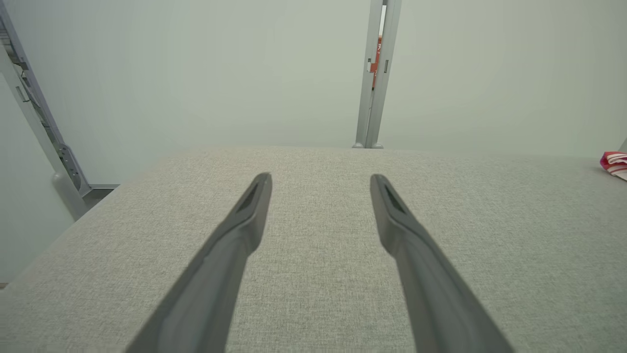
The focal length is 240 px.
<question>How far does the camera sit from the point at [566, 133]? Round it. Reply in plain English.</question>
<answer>The point at [566, 133] sits about 81 cm away.</answer>
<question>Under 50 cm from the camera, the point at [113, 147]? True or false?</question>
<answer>False.</answer>
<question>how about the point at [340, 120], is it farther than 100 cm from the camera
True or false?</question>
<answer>False.</answer>
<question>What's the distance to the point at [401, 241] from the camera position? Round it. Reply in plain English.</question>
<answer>Roughly 8 cm.</answer>
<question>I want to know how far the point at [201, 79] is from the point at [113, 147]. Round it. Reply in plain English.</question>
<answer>Straight line: 41 cm.</answer>
